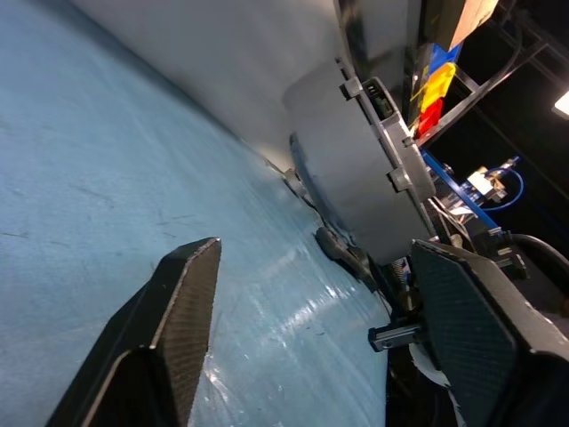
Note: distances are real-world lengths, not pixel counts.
[request] How far does point column 244, row 259 sit from point column 37, row 118? Tell me briefly.
[reply] The distance is about 22.5cm.
[request] Need depth of point column 281, row 234 from the camera. Tell me briefly.
[reply] Looks like 60.0cm.
[request] If I'm looking through this camera, how far away is point column 244, row 259? Tell me briefly.
[reply] The depth is 38.9cm.
[request] Any idea how far point column 212, row 292 is from point column 340, row 326? Tell me briefly.
[reply] Roughly 45.2cm.
[request] How far from the camera would you say point column 212, row 292 is? Tell me briefly.
[reply] Point column 212, row 292 sits about 9.8cm away.
[request] Of point column 37, row 118 and point column 292, row 249, which is a longer way from the camera? Tell me briefly.
[reply] Farther: point column 292, row 249
[request] How much farther off is point column 340, row 326 than point column 36, row 118? Tell me briefly.
[reply] Approximately 26.0cm.
